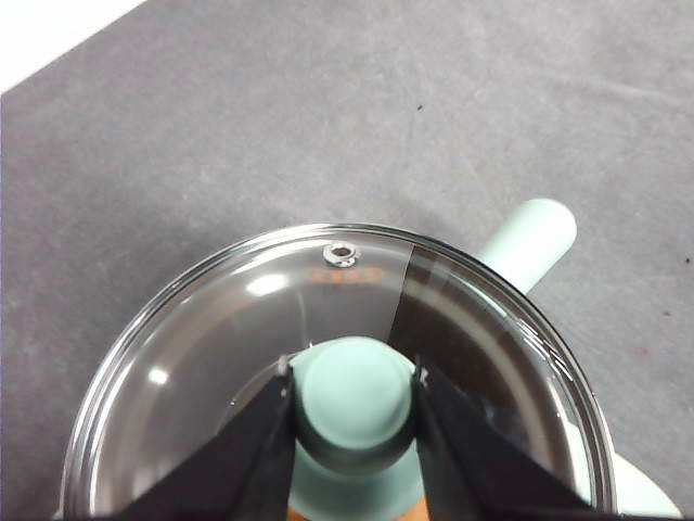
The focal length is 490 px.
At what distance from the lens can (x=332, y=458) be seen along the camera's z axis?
0.346 feet

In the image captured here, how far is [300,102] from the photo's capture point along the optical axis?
42.9 cm

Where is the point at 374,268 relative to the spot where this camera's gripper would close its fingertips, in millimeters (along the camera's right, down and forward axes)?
(6, -27, 62)

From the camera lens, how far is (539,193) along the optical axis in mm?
396

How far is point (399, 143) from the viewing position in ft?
1.35

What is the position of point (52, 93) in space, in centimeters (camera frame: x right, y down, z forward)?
(-25.6, -14.1, 41.8)

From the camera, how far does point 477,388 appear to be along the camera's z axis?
0.551 ft

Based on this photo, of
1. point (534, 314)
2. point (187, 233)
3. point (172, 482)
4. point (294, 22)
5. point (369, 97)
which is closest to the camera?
point (172, 482)

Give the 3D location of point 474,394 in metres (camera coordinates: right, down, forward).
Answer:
(0.041, 0.045, 0.168)

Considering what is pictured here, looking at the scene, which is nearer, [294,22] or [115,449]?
[115,449]

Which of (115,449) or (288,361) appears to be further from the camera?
(115,449)

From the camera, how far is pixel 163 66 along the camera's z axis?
1.443 feet

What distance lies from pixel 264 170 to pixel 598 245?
264 mm

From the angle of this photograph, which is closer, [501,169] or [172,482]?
[172,482]

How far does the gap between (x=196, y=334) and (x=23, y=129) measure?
1.116 feet

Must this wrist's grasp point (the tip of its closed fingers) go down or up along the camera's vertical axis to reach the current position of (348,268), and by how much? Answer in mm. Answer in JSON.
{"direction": "up", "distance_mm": 27}

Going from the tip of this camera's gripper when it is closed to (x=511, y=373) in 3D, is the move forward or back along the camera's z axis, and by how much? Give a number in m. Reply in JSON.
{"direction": "forward", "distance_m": 0.041}

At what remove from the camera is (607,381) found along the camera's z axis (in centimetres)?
32.7

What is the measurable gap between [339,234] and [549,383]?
8.8 cm

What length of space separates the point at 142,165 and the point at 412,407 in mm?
346

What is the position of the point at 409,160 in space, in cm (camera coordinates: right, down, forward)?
(4.5, -8.3, 40.6)

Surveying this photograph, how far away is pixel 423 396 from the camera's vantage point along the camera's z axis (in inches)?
4.05

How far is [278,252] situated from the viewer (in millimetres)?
182

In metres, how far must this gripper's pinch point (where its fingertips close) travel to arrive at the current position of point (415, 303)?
0.07

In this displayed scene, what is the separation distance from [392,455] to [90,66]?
461mm

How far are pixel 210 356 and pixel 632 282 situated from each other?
0.32 metres

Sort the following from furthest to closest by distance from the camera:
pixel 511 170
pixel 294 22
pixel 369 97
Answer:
pixel 294 22 > pixel 369 97 > pixel 511 170
